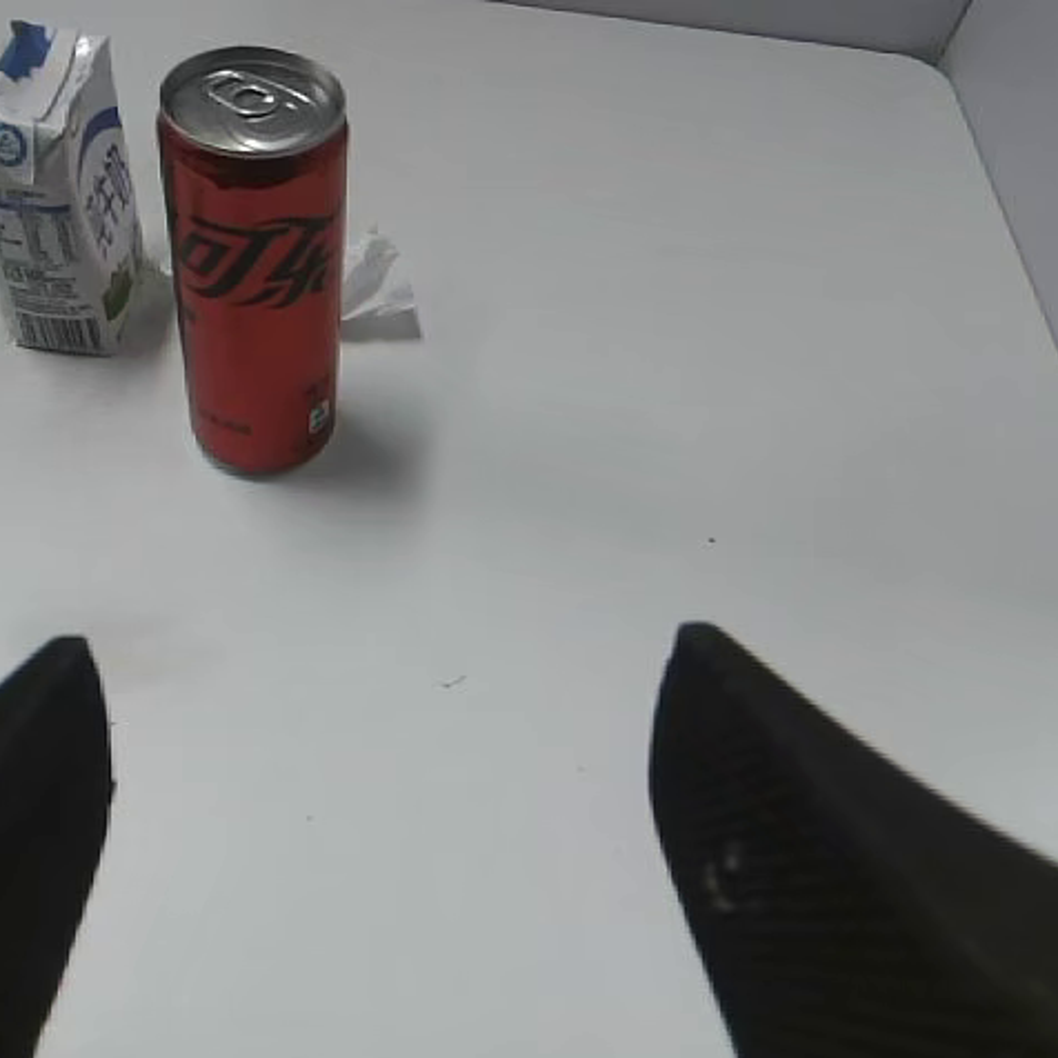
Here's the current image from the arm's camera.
- From this photo, how wide is the cola?
- around 5.4 centimeters
